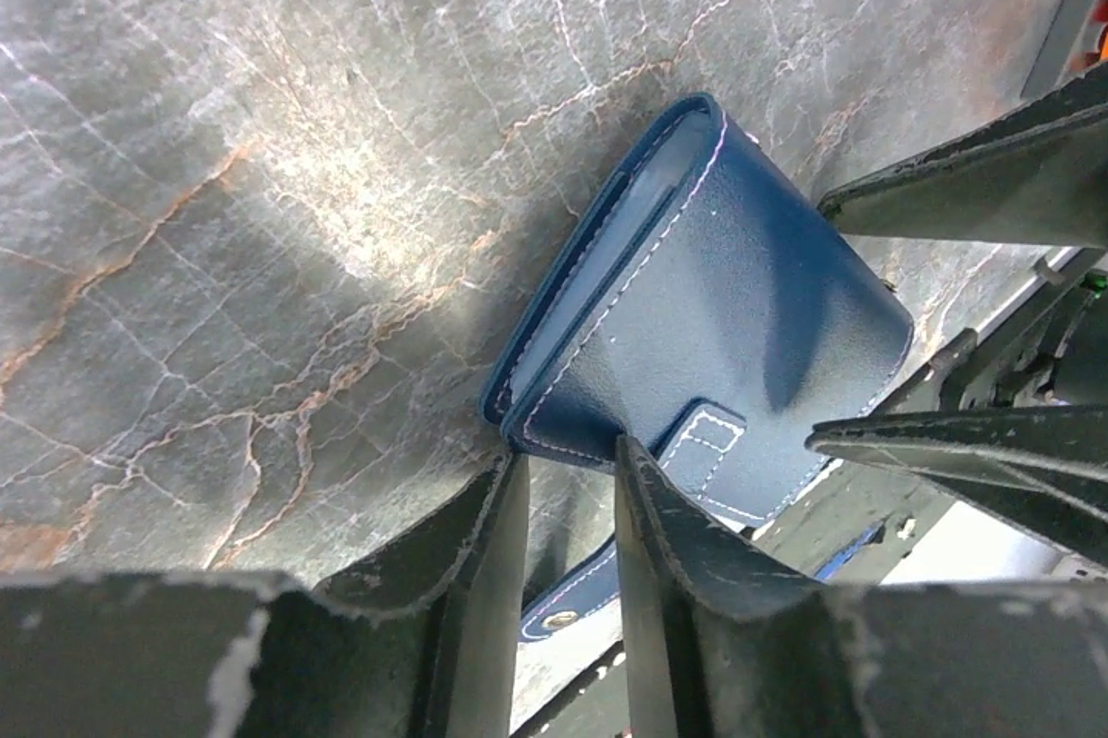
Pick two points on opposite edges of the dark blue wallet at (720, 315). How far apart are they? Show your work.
Real size: about 7.2 cm
Endpoints: (597, 469), (809, 205)
Size in the image = sqrt((809 - 597)^2 + (469 - 205)^2) = 339 px
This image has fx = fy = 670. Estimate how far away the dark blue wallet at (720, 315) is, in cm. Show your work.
Depth = focal length * real size / size in the image = 670 * 7.2 / 339 = 14.2 cm
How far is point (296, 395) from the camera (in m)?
0.116
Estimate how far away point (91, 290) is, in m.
0.092
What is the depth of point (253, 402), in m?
0.112
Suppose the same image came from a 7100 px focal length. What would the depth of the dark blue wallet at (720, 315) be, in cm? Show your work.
Depth = focal length * real size / size in the image = 7100 * 7.2 / 339 = 150.8 cm
